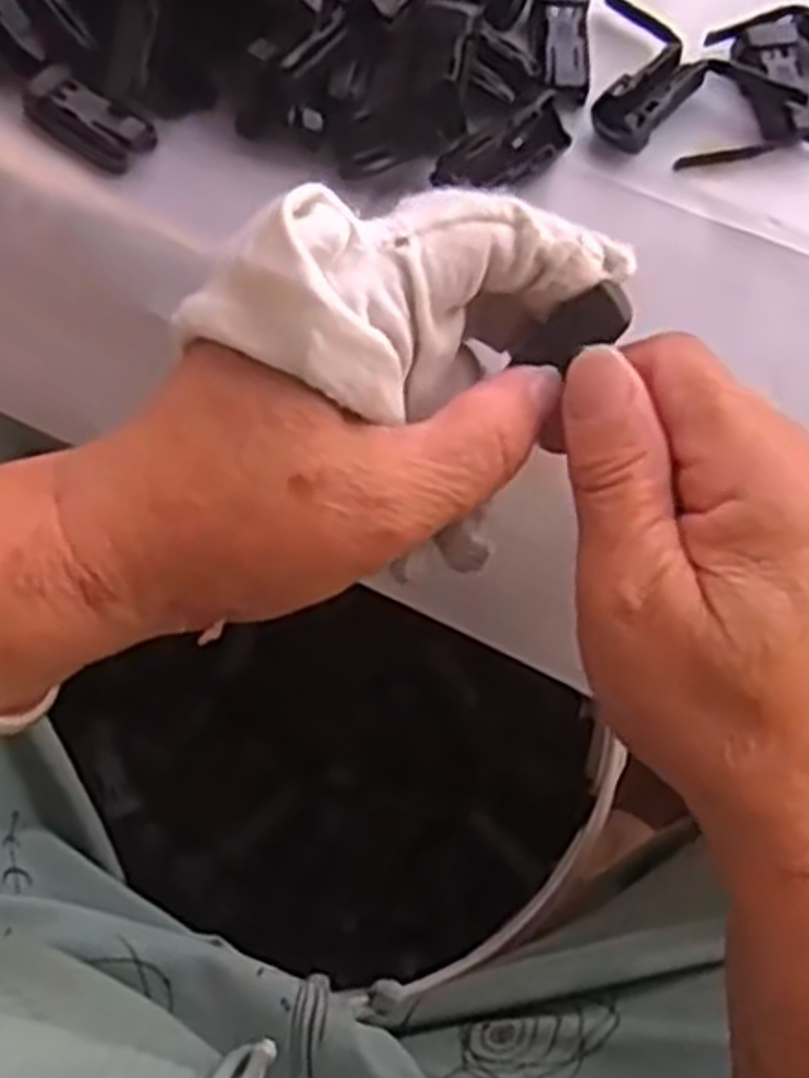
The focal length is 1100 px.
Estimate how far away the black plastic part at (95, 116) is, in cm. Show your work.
Endpoints: (28, 84), (148, 153)
Real size ≈ 4.7 cm
Apparent size = √((148 − 28)² + (153 − 84)²) = 138 px
Depth = focal length × real size ÷ apparent size = 1100 × 4.7 ÷ 138 = 37.5 cm
